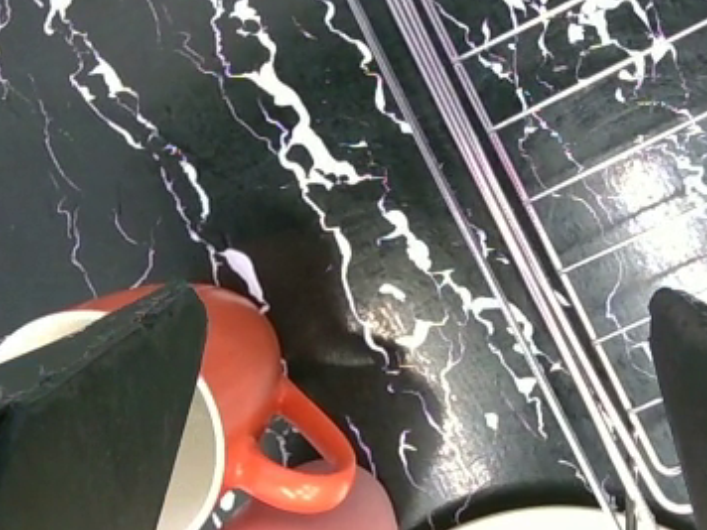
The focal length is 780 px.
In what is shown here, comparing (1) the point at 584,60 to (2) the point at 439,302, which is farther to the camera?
(2) the point at 439,302

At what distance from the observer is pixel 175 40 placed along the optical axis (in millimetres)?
329

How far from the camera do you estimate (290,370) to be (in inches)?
13.44

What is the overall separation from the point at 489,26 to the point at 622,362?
0.15 m

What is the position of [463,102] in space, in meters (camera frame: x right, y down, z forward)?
(0.045, -0.067, 0.310)

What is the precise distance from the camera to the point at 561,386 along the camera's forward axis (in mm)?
320

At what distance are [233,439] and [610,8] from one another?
213mm

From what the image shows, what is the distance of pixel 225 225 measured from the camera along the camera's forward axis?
0.34m

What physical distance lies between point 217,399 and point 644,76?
0.660 feet

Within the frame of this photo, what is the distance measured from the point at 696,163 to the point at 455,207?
0.323 ft

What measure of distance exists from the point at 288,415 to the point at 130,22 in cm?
17.7

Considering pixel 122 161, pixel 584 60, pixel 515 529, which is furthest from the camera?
pixel 122 161

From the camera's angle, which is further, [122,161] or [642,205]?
[122,161]

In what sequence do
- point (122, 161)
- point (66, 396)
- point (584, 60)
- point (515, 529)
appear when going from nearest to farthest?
point (66, 396) → point (584, 60) → point (515, 529) → point (122, 161)

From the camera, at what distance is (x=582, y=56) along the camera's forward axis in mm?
298

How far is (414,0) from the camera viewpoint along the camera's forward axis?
1.010 feet

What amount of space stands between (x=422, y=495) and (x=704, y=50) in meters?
0.22

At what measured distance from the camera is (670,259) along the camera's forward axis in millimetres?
303

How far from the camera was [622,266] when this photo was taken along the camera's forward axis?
1.009ft

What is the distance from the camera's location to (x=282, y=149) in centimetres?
32.8

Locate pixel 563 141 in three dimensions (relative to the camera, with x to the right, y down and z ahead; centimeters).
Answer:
(8.5, -5.0, 30.5)

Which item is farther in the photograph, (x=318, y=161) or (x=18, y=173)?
(x=18, y=173)

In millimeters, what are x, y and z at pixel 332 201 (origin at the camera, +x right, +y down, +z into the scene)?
(-8, -27, 327)
